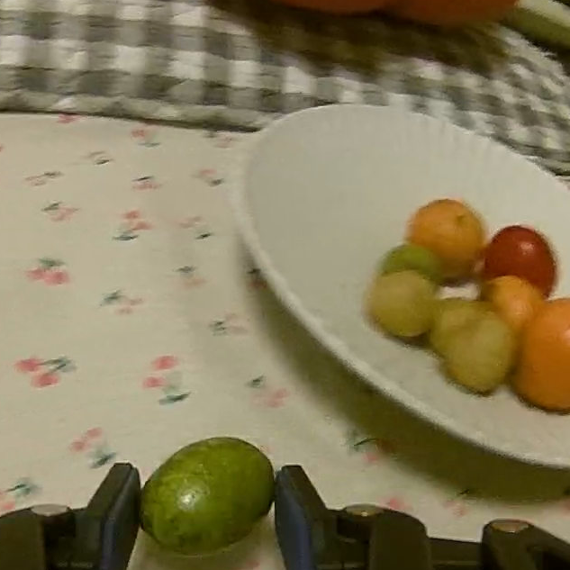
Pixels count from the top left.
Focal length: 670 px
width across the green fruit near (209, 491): 33 millimeters
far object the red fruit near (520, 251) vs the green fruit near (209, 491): the red fruit
